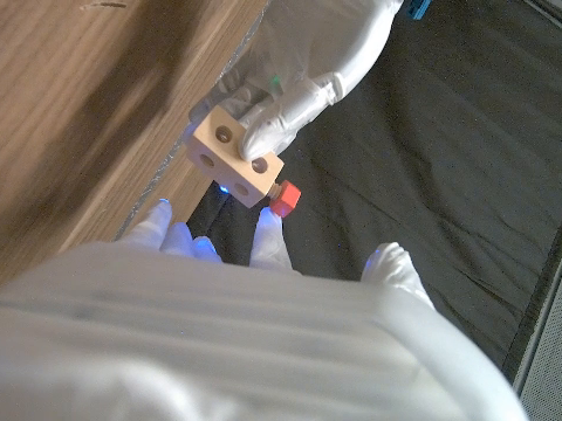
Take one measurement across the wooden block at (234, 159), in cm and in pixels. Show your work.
Actual span ≈ 6.1 cm
Edge pixels: (198, 127), (268, 189)
Span in pixels = √((268 − 198)² + (189 − 127)²) = 94 px
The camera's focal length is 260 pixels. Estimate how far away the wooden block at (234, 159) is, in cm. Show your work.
Depth = focal length × actual span ÷ span in pixels = 260 × 6.1 ÷ 94 = 16.9 cm
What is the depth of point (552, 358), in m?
1.161
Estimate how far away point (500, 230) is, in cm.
66.0
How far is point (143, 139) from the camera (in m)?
0.292
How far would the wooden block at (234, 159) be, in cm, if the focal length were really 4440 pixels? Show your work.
Depth = focal length × actual span ÷ span in pixels = 4440 × 6.1 ÷ 94 = 288.1 cm
